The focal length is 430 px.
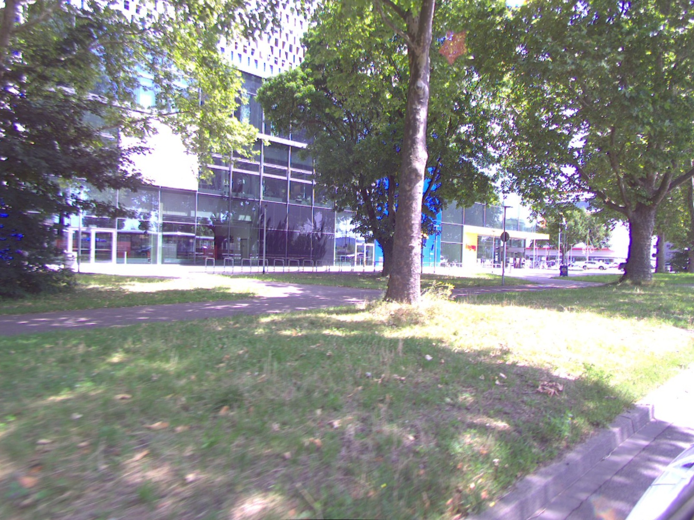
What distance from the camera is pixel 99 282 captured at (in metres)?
17.6

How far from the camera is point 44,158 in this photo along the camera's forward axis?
12000 millimetres

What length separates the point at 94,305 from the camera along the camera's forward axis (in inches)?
456

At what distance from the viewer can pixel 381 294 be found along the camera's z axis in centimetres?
925

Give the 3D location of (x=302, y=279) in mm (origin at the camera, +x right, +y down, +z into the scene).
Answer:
(-2497, 1034, 24201)

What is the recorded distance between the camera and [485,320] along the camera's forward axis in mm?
8213

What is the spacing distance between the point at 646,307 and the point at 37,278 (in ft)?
57.1

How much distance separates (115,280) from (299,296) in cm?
917

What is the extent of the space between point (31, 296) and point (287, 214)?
80.5 ft

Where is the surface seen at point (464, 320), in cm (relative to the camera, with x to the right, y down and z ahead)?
(218, 107, 807)

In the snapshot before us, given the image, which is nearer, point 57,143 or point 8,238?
point 8,238

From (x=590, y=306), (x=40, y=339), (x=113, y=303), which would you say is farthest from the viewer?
(x=113, y=303)

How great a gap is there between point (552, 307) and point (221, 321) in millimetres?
7956

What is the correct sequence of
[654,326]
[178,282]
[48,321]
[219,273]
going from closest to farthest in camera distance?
[654,326] < [48,321] < [178,282] < [219,273]

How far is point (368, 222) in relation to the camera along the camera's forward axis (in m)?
27.9

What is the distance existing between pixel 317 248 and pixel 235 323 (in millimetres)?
31194

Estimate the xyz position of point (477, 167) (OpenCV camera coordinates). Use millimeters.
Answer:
(10005, -6832, 33218)

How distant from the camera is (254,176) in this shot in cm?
4035

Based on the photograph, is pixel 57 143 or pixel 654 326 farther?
pixel 57 143

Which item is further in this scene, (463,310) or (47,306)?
(47,306)

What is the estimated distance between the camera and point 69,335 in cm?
649

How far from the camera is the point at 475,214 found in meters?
76.7

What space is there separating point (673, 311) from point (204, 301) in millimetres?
12507
